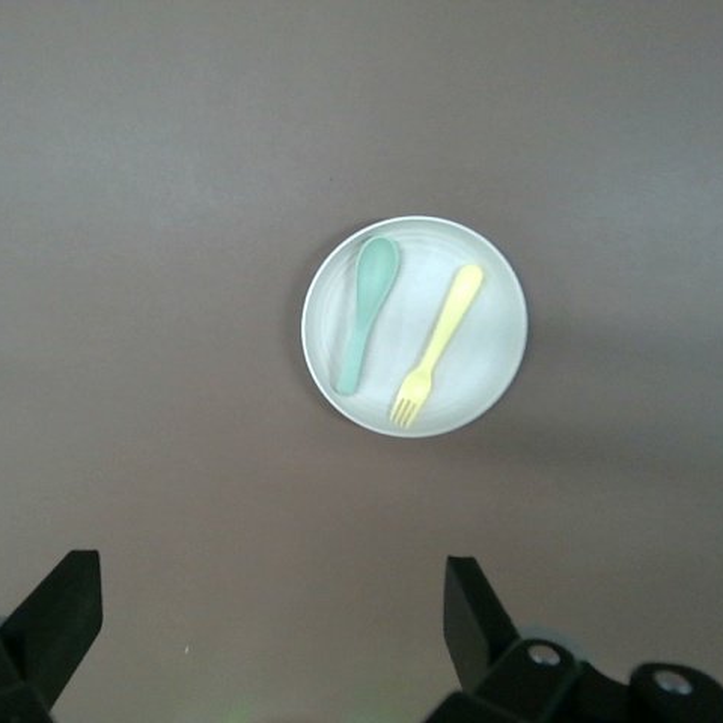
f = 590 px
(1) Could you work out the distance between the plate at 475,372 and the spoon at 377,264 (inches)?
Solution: 5.5
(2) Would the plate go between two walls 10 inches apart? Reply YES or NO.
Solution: YES
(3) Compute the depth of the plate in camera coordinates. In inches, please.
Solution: 21.7
